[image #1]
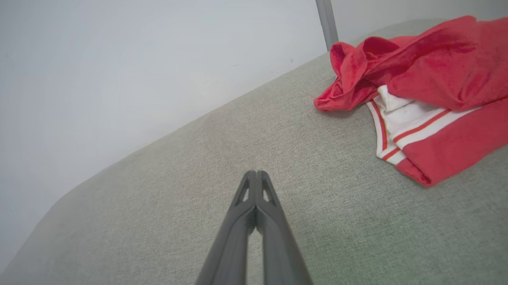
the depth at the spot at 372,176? 16.3 cm
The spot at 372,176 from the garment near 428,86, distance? 9.2 cm
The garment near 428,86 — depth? 16.3 cm
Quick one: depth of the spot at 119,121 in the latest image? 61.8 cm
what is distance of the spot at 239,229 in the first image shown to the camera 6.9 cm
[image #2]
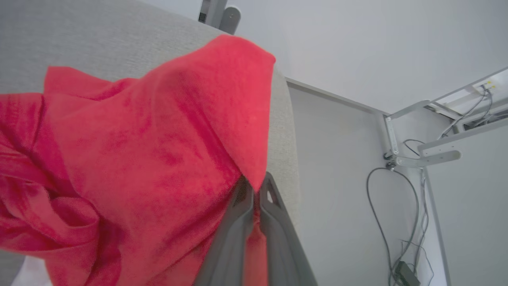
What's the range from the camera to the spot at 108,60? 21.1 cm
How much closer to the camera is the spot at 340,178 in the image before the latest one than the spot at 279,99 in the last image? 15.5 cm
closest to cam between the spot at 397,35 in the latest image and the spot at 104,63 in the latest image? the spot at 104,63 in the latest image
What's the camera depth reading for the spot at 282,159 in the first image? 21.7 cm
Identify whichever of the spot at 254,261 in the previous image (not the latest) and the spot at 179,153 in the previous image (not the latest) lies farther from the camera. the spot at 179,153 in the previous image (not the latest)
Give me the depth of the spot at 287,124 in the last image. 31.6 cm
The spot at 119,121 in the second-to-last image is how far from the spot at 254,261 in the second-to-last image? 65.0 cm
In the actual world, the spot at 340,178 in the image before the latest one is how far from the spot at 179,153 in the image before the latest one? 26.0 cm
